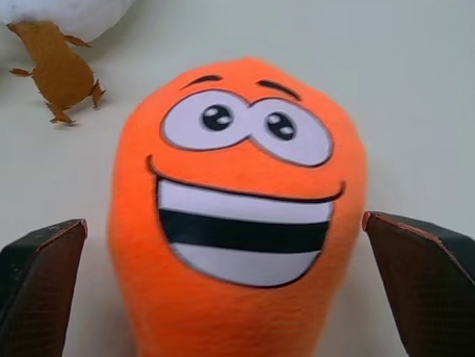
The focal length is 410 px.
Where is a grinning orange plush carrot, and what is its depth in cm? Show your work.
Location: (237, 204)
Opposite edges: (111, 209), (340, 282)
Span in pixels = √((340 − 111)² + (282 − 209)²) = 240 px
Real span ≈ 5.5 cm
Distance = focal length × real span / span in pixels = 410 × 5.5 / 240 = 9.4 cm
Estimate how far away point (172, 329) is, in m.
0.08
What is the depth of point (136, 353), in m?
0.09
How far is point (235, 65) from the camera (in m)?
0.12
